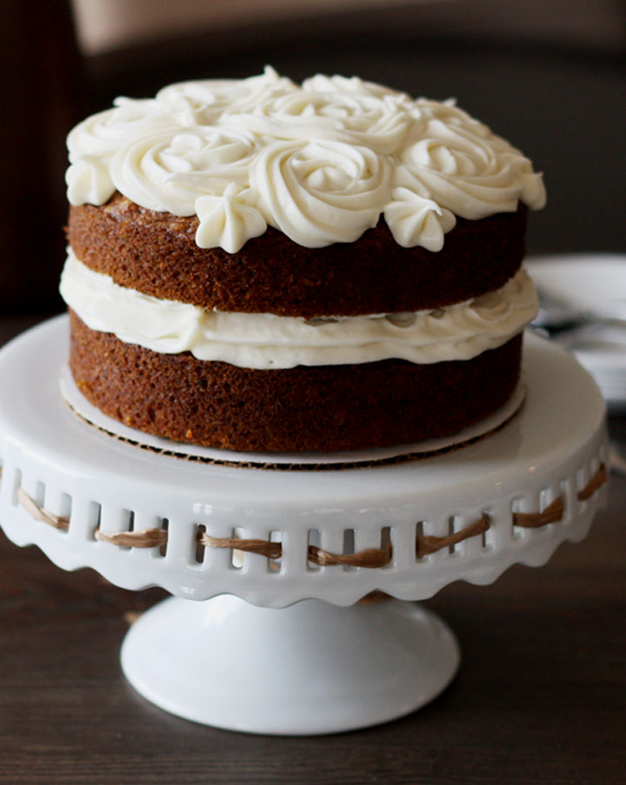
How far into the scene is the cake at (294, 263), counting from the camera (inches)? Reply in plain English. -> The cake at (294, 263) is at a depth of 28.8 inches.
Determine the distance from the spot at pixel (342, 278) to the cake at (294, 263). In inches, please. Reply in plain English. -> Measured point to point, the spot at pixel (342, 278) and the cake at (294, 263) are 0.9 inches apart.
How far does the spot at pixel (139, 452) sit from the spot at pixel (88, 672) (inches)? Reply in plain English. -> From the spot at pixel (88, 672) to the spot at pixel (139, 452) it is 6.6 inches.
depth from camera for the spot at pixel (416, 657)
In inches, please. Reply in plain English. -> The z-distance from the camera to the spot at pixel (416, 657) is 34.1 inches.
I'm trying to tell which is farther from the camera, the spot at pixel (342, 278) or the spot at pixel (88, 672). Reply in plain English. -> Of the spot at pixel (342, 278) and the spot at pixel (88, 672), the one farther from the camera is the spot at pixel (88, 672).
